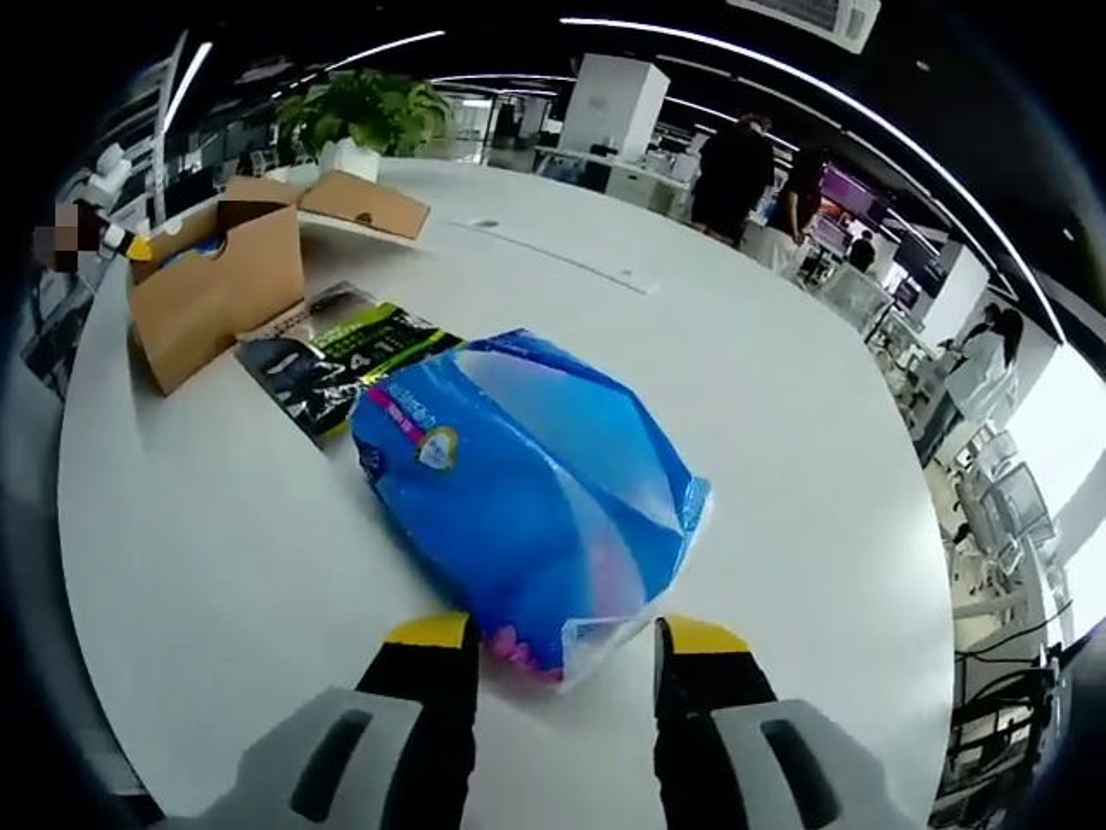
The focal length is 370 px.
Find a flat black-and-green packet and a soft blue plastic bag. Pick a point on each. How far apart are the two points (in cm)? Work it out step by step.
Flat black-and-green packet: at (337, 355), depth ~ 20.2 cm
Soft blue plastic bag: at (519, 483), depth ~ 10.0 cm
Gap in the image plane ~ 15.5 cm
Depth gap = 20.2 - 10.0 = 10.2 cm
Straight-line distance = sqrt(gap in the image plane**2 + depth gap**2) = sqrt(15.5**2 + 10.2**2) = 18.6 cm
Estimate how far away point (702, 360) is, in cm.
30.1
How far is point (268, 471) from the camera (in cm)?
14.1
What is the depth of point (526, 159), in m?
4.373
